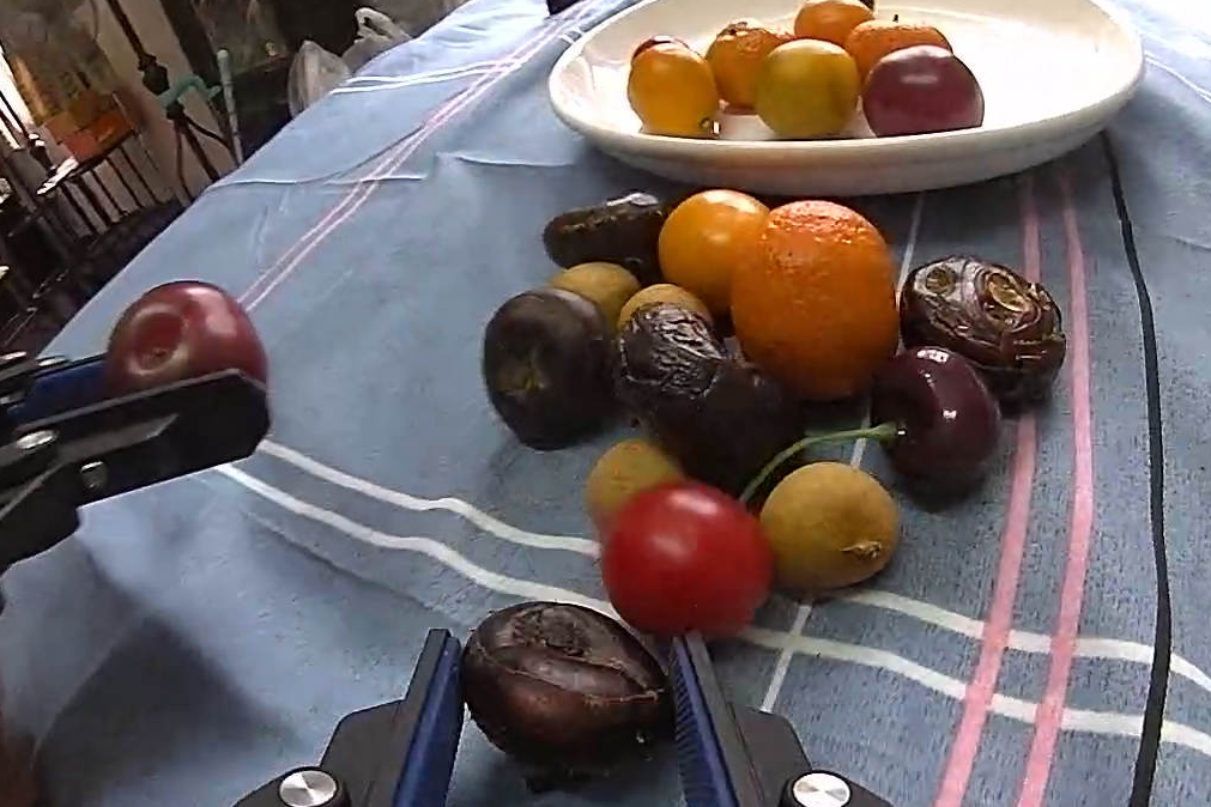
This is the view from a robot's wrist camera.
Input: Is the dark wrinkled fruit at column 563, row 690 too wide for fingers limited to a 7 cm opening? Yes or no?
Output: No
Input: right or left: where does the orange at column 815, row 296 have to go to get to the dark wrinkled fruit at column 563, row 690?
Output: Left
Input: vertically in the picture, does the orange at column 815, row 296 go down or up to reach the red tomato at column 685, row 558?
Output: Down
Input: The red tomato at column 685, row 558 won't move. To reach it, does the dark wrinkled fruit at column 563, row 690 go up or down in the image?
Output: Up
